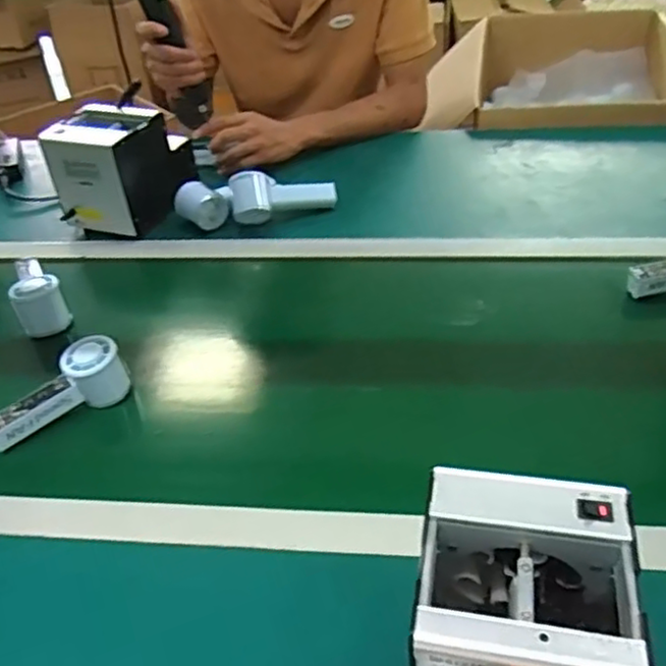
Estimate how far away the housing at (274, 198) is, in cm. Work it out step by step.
Edges: (230, 201), (335, 186)
True span ≈ 15.0 cm
Span in the image = √((335 - 230)² + (201 - 186)²) = 106 px
Focal length ≈ 690 px
Distance = focal length · true span / span in the image = 690 · 15.0 / 106 = 97.6 cm
